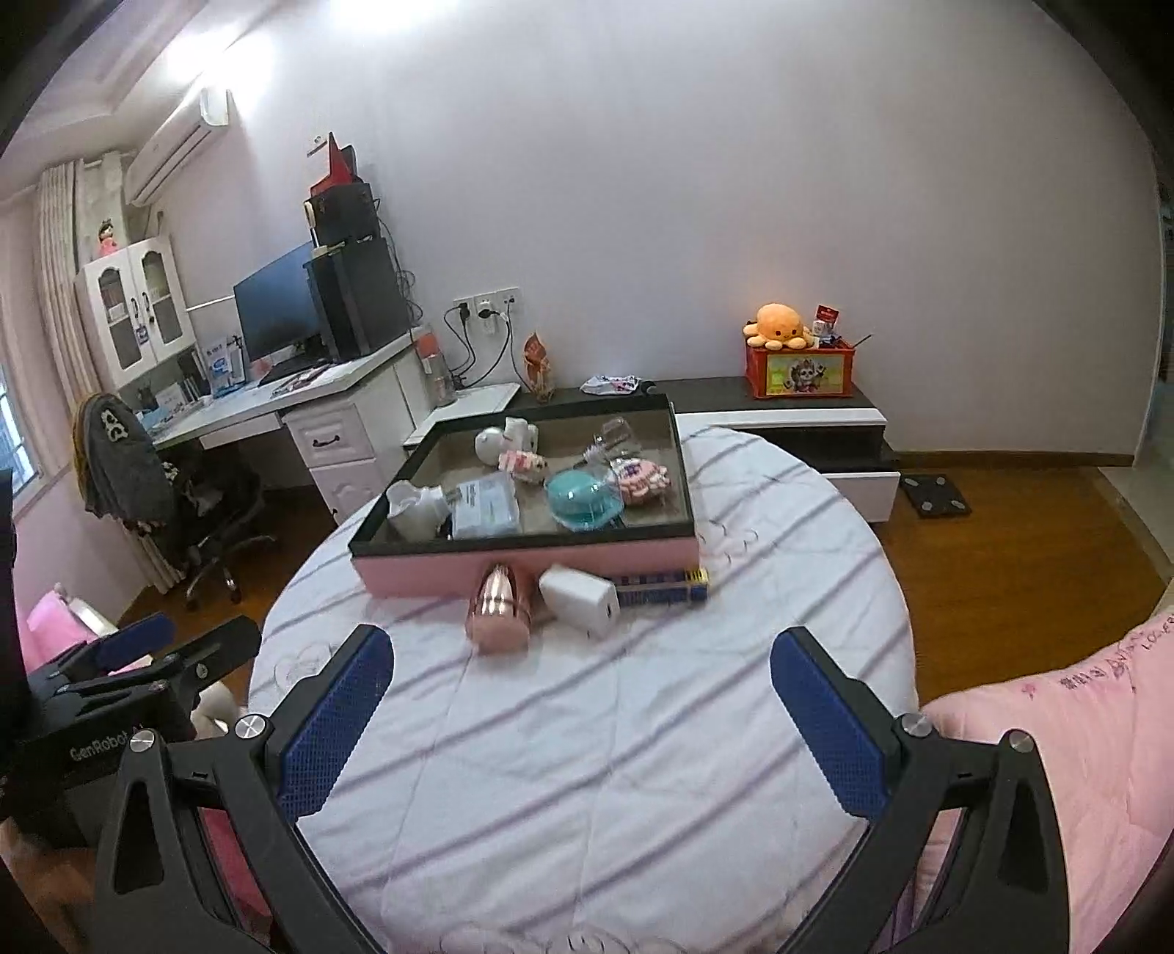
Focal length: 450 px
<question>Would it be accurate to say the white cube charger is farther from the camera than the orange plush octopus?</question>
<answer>No</answer>
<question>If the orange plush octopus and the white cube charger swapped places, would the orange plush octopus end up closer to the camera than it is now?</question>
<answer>Yes</answer>
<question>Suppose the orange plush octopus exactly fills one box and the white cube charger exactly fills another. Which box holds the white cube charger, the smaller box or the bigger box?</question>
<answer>The smaller box</answer>
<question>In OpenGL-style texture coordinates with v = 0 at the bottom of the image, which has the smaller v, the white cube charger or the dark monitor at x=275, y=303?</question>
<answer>The white cube charger</answer>
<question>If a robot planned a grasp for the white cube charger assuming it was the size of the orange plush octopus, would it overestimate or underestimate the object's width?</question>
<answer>Overestimate</answer>
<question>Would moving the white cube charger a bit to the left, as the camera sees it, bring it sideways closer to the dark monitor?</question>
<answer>Yes</answer>
